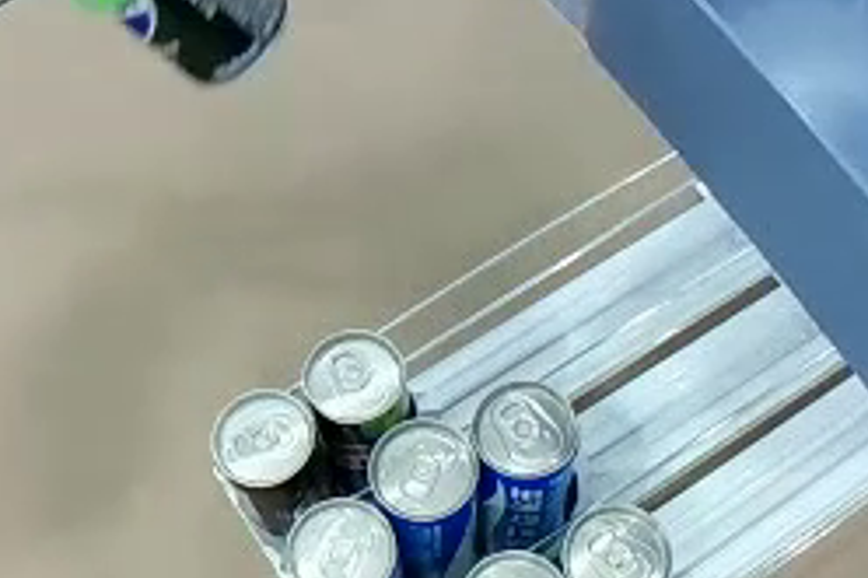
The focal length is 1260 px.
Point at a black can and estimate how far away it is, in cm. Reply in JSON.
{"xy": [264, 436], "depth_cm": 62.0}
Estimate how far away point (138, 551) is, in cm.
73.2
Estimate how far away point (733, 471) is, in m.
0.735
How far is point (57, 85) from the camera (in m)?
0.859
